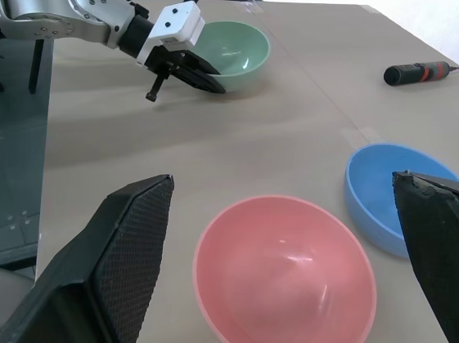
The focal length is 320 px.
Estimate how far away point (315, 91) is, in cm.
51.6
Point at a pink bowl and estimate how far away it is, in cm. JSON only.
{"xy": [285, 265], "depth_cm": 29.1}
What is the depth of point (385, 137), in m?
0.460
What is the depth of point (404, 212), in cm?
9.2
